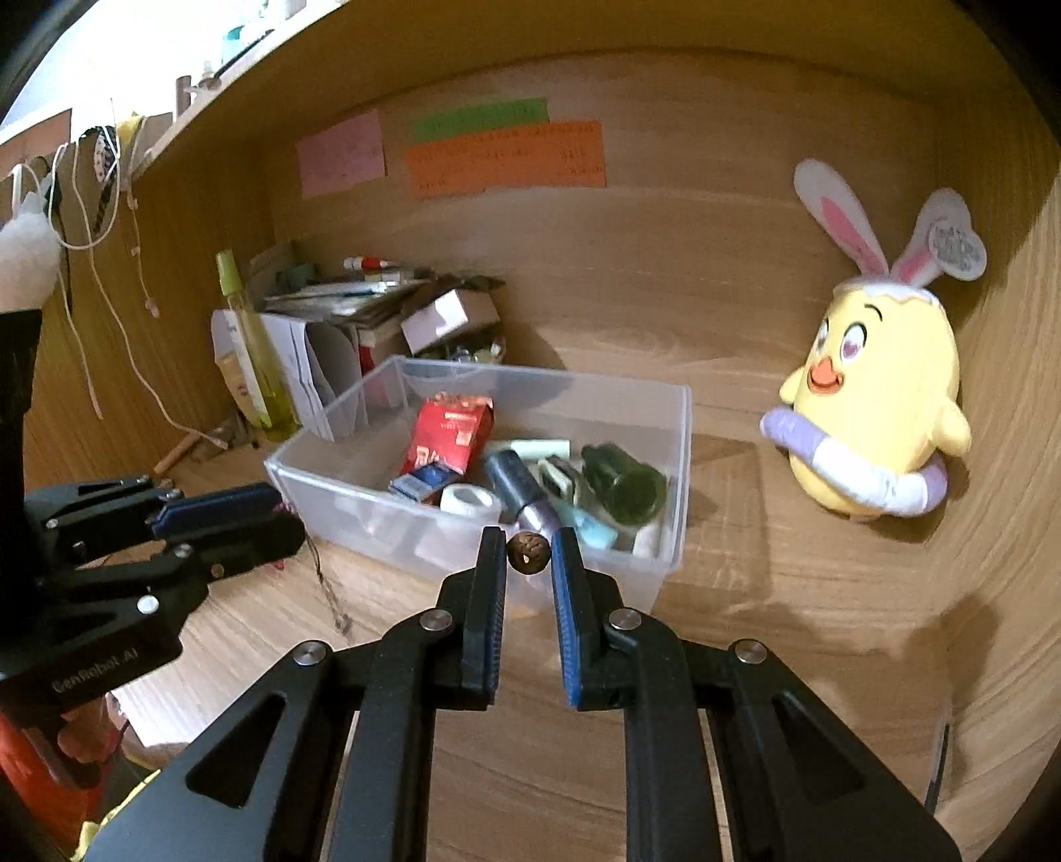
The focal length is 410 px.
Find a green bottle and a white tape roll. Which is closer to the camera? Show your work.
Green bottle: pixel (631, 489), depth ≈ 24.1 cm
White tape roll: pixel (469, 501), depth ≈ 27.2 cm
Comparison: 24.1 < 27.2
Closer: green bottle
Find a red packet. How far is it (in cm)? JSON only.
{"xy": [455, 426], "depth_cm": 31.8}
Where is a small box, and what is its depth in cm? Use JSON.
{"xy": [458, 312], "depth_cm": 35.9}
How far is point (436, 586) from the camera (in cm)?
24.9
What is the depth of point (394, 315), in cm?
38.5
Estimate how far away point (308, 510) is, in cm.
25.5
